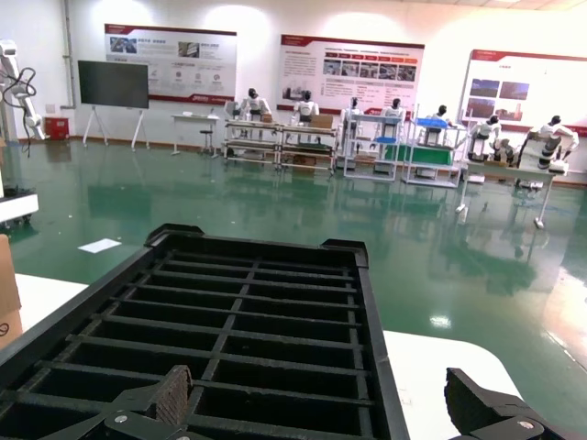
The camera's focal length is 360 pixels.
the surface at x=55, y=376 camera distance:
31 centimeters
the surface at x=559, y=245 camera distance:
375 centimeters
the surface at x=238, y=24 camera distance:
645 centimeters
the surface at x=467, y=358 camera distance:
57 centimeters
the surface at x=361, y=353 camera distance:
36 centimeters
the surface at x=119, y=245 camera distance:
272 centimeters
